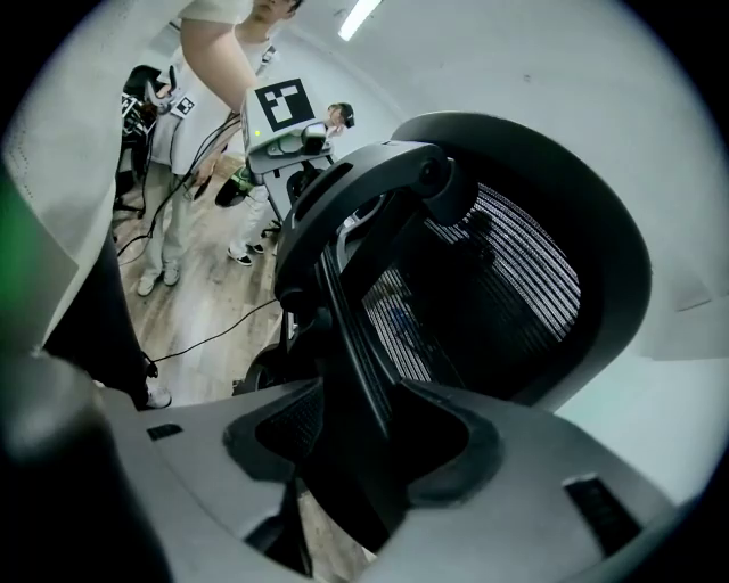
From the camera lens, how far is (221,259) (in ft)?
4.01

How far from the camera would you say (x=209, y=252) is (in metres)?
1.16

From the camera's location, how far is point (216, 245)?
1.27 meters

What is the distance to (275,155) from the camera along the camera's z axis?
0.15 meters

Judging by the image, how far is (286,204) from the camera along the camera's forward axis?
0.568 feet

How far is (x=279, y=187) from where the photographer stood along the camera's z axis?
6.47 inches

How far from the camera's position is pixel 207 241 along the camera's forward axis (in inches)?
47.80

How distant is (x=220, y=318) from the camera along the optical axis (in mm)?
939

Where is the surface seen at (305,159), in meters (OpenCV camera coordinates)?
(-0.070, -0.156, 0.168)

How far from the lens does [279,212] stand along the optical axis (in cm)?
17.3
